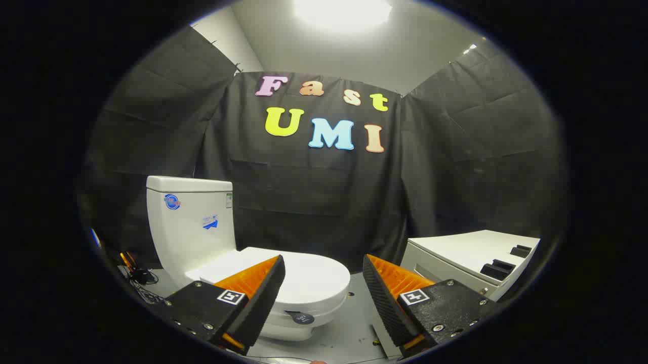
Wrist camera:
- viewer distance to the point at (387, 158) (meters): 1.4
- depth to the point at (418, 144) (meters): 1.2
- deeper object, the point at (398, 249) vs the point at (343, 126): point at (343, 126)
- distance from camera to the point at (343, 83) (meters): 1.5
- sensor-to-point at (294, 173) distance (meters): 1.2
